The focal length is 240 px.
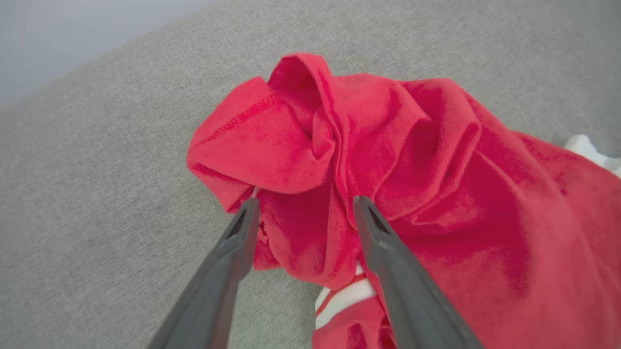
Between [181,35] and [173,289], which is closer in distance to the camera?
[173,289]

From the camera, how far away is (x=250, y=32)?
21.8 cm

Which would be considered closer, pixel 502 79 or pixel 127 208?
pixel 127 208

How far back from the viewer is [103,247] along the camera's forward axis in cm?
16.6

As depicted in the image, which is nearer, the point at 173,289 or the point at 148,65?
the point at 173,289

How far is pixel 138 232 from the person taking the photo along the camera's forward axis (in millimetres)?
168

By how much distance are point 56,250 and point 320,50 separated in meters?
0.261

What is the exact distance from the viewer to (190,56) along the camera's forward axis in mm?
211

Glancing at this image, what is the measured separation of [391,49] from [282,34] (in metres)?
0.101

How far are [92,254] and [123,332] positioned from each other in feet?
0.192

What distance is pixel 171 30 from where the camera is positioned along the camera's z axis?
20.7cm

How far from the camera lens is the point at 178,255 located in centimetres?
16.4

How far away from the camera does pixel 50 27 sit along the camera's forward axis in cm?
23.6

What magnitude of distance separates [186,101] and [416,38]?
0.213 metres

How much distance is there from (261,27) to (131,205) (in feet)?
0.614

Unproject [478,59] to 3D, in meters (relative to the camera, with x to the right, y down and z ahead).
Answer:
(0.154, -0.099, 0.213)

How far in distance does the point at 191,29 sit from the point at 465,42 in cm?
25.2

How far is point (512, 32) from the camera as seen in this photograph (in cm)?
22.6

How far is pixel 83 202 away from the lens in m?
0.174

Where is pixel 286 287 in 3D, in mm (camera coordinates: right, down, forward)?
(-15, 81, 160)

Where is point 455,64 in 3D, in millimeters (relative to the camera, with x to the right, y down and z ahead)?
(130, -93, 210)
